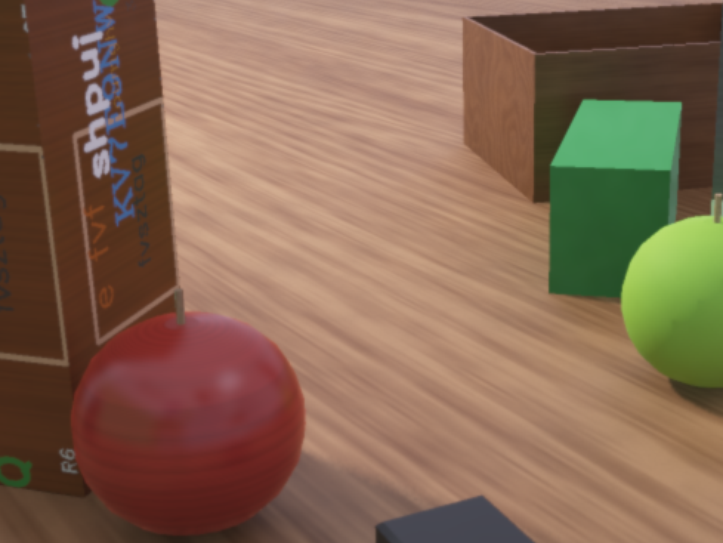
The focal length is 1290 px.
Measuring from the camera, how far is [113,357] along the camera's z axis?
36.5cm

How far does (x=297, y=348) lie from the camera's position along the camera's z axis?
514 millimetres

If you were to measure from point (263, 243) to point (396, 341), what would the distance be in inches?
5.77

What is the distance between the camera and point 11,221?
0.381m

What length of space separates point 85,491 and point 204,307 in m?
0.166

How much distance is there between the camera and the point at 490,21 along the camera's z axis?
0.798 metres

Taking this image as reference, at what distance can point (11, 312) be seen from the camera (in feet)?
1.286

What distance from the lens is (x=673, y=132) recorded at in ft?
1.939

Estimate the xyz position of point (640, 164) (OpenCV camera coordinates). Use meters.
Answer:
(0.118, -0.045, 0.538)

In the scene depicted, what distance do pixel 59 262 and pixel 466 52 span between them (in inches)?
18.12

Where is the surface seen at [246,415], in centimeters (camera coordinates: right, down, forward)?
(-3.2, 3.9, 35.6)

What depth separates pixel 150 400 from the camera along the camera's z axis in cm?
35.2

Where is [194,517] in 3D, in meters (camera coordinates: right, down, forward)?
(-0.046, 0.068, 0.360)

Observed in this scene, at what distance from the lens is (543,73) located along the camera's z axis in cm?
66.9

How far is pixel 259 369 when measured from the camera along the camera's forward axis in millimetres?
365
